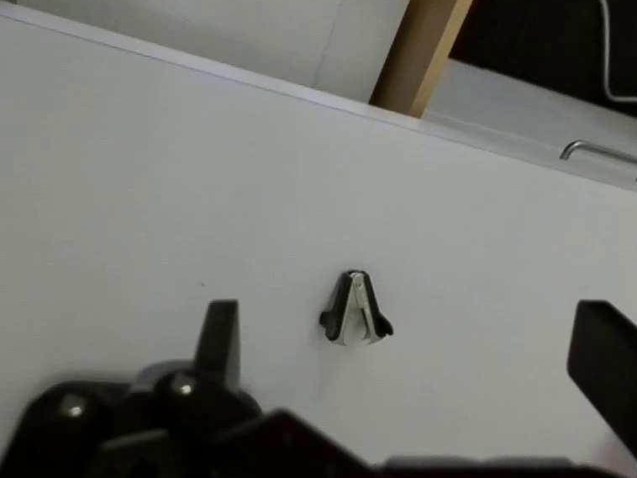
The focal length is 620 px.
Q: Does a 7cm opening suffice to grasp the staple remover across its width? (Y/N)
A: Y.
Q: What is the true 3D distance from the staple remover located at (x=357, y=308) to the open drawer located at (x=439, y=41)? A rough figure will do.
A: 20cm.
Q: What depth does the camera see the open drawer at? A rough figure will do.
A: 43cm.
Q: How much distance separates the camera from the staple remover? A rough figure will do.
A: 46cm.
